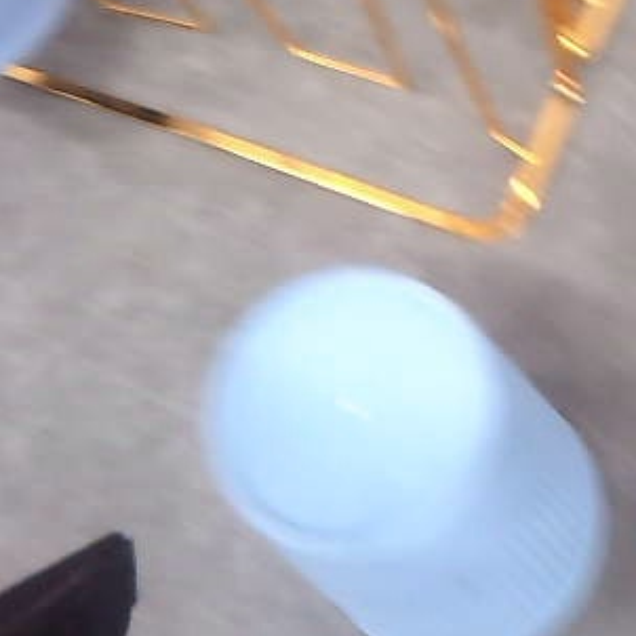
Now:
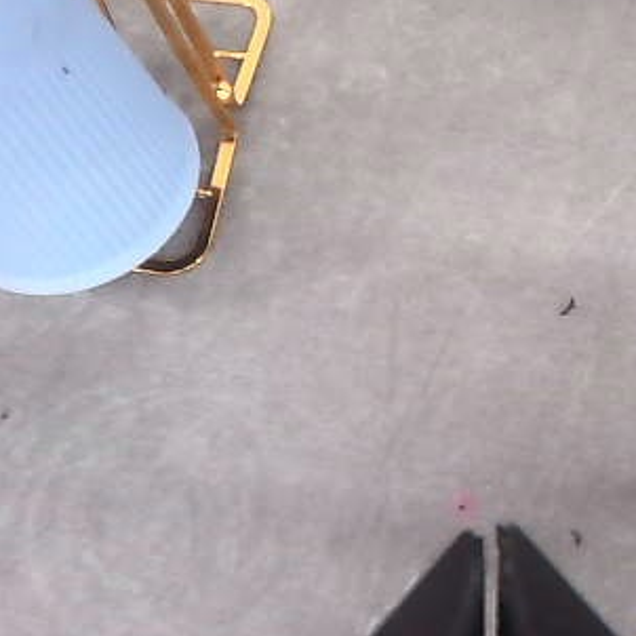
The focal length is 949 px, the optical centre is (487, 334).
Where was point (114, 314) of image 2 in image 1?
[412, 270]
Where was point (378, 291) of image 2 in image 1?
out of view
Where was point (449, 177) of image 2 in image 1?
out of view
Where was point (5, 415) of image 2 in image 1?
hidden
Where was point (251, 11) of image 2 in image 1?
out of view
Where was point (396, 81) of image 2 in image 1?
out of view
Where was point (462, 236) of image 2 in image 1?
out of view
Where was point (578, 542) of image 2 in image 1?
out of view
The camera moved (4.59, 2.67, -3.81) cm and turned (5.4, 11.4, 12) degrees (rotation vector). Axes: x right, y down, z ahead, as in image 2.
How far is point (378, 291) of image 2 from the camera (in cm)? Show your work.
Same point in image 1: out of view, so can't triangulate
Depth by eye ≈ 33.8 cm
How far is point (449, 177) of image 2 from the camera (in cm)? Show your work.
Same point in image 1: out of view, so can't triangulate
Depth by eye ≈ 35.7 cm
